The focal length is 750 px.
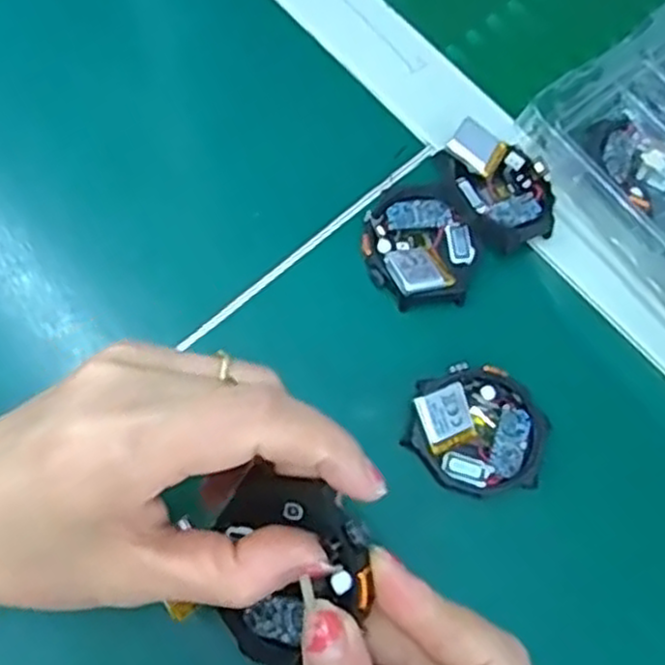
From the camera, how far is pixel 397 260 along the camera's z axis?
0.308m

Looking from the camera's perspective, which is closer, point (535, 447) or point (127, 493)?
point (127, 493)

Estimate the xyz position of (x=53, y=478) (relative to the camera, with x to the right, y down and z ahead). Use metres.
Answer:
(-0.064, 0.034, 0.172)

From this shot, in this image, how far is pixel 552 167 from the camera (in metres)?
0.324

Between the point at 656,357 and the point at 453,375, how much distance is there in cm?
9.1

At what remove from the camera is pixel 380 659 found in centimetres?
20.1

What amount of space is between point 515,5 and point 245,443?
0.303 meters

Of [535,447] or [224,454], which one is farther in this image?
[535,447]

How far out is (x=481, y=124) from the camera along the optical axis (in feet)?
1.067

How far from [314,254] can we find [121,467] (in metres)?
0.166

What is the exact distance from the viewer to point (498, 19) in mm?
376

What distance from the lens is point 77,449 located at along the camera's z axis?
0.557 ft

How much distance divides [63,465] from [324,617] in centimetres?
7.5

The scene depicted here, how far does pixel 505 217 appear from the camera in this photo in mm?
314

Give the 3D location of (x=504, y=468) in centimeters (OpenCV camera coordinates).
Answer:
(6.6, 5.2, 29.0)

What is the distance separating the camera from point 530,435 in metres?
0.294

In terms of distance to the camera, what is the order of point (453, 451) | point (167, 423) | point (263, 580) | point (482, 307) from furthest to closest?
point (482, 307) > point (453, 451) > point (263, 580) > point (167, 423)

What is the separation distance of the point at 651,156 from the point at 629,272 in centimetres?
5.2

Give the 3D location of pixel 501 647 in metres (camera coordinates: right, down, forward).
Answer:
(0.041, 0.077, 0.183)

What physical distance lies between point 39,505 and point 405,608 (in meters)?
0.093

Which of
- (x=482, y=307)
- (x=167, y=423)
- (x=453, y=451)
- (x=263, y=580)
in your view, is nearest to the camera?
(x=167, y=423)

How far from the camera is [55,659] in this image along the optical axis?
0.284m

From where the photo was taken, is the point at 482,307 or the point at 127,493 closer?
the point at 127,493
